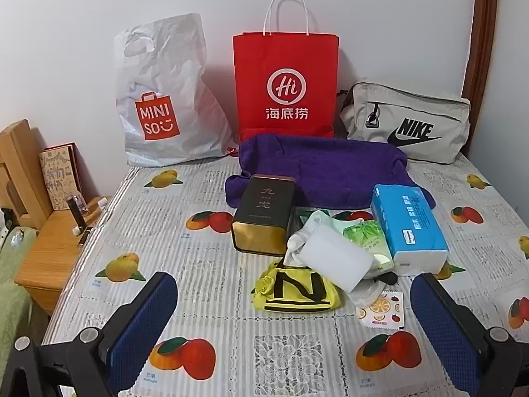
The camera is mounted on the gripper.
the small fruit-print sachet depth (from camera) (cm) ... 33
farther object (the red Haidilao paper bag @ [286, 83] | the blue tissue pack @ [408, 226]) ... red Haidilao paper bag
3D dist the green wet-wipe pack @ [367, 238] to the dark tea tin @ [263, 218] (cm) ... 15
camera proximity the green wet-wipe pack @ [367, 238] vs the white foam block ... white foam block
camera-nearest of the dark tea tin and the table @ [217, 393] ... table
farther from lens, the white Miniso plastic bag @ [163, 97] or the purple towel ... purple towel
